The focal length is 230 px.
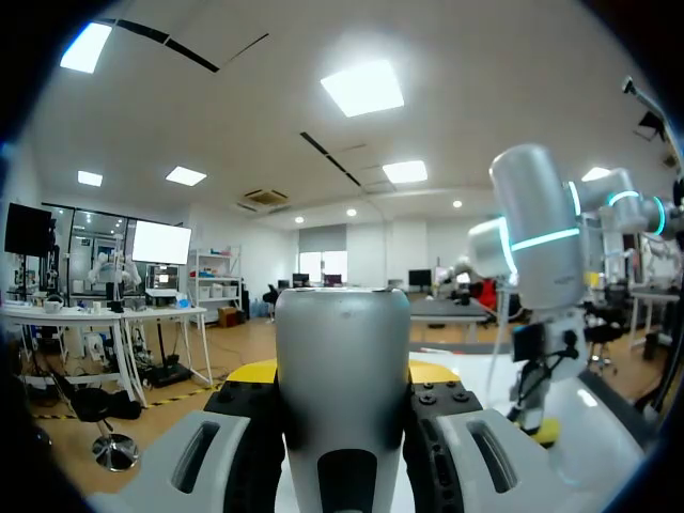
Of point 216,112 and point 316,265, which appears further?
point 316,265

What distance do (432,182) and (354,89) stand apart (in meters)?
2.46

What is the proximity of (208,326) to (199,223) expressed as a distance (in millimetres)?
2157

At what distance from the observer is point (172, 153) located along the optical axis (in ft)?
6.91

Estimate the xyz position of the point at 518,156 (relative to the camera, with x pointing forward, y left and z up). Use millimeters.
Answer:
(178, -192, 121)

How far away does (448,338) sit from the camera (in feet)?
10.46

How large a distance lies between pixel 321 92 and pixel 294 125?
0.58m

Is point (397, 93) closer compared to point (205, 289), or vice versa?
point (397, 93)

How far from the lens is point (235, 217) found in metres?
4.80

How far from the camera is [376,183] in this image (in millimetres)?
3707

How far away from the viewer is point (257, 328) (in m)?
4.00

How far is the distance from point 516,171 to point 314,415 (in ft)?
0.91

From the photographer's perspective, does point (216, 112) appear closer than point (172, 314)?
No

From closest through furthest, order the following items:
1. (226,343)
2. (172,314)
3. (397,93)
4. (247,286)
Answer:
1. (172,314)
2. (397,93)
3. (226,343)
4. (247,286)

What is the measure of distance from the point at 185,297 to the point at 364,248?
4207mm

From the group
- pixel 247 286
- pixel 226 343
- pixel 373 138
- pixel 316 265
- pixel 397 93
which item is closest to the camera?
pixel 397 93

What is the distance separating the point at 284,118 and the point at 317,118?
1.153 ft

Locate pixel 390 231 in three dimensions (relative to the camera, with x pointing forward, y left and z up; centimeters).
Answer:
(513.3, -99.4, 76.7)

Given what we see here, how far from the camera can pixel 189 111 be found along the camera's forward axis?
4.939 feet

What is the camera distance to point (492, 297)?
376.4 centimetres

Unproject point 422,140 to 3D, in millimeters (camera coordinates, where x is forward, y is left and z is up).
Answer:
(2378, -923, 1526)

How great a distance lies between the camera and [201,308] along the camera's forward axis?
1629mm

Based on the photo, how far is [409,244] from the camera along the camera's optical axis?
490.4 cm
